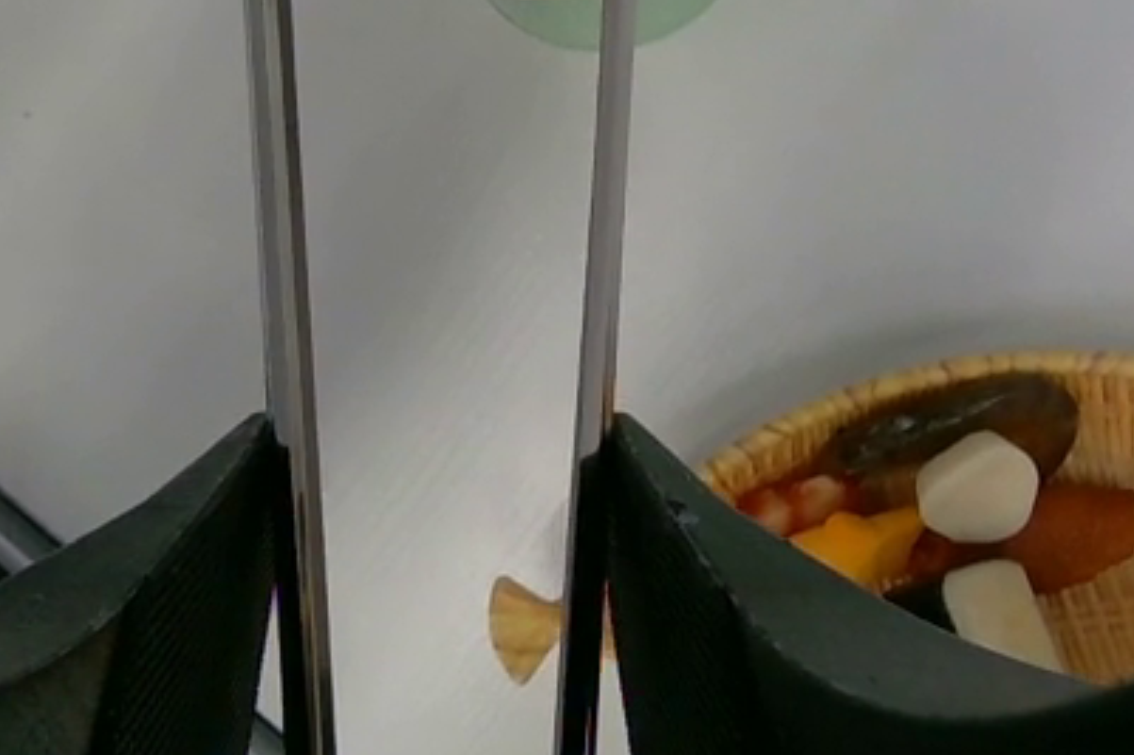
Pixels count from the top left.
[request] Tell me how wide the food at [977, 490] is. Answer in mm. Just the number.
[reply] 32
